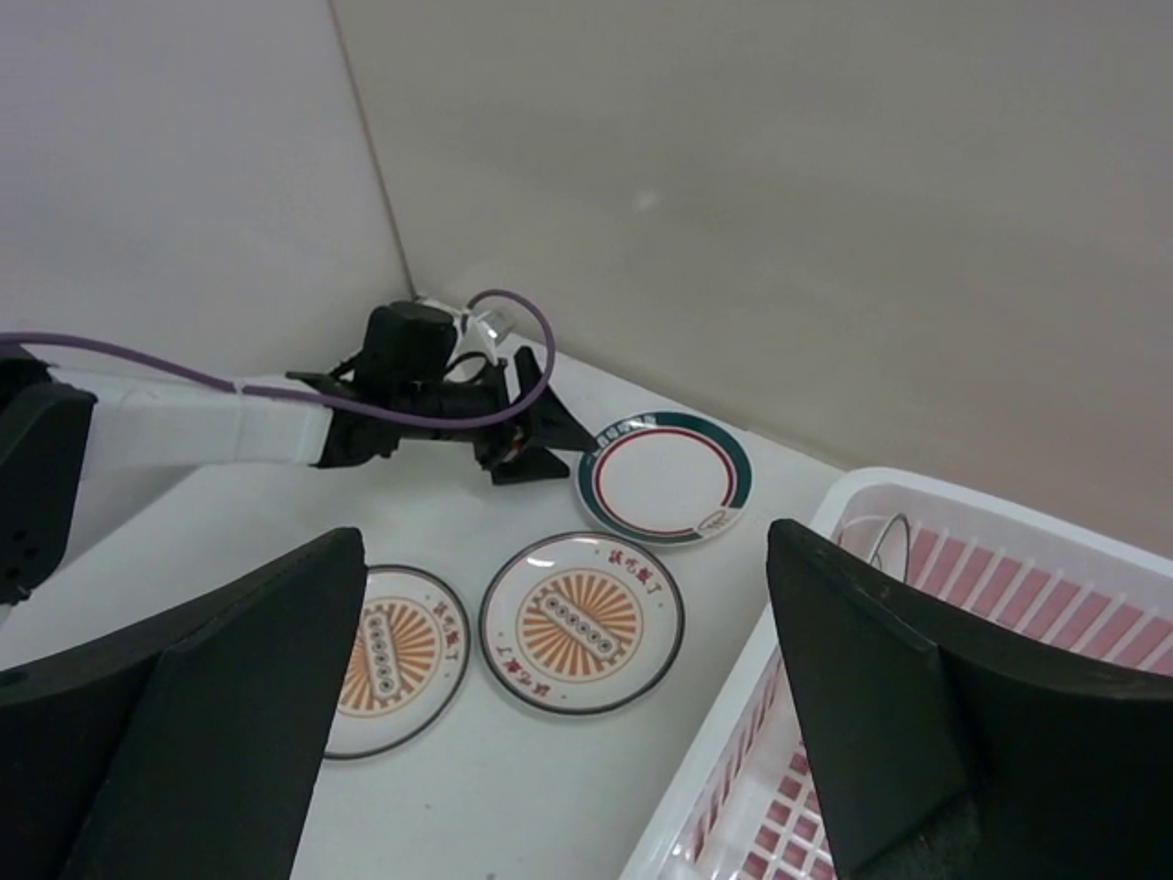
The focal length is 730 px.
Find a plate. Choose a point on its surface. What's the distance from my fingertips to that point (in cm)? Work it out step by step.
Where the fingertips would meet: at (564, 538), depth ≈ 14.9 cm
Plate: at (583, 609), depth ≈ 64.0 cm
Ahead = object depth − fingertip depth = 64.0 − 14.9 = 49.1 cm
Right of the fingertips ≈ 0.0 cm
Down from the fingertips ≈ 12.6 cm
Straight-line distance = √(ahead² + right² + down²) = √(49.1² + 0.0² + 12.6²) = 50.7 cm
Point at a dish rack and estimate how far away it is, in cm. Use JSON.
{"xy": [735, 816], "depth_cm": 50.5}
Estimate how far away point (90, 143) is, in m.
0.63
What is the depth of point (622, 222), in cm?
71.7
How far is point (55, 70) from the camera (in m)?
0.59
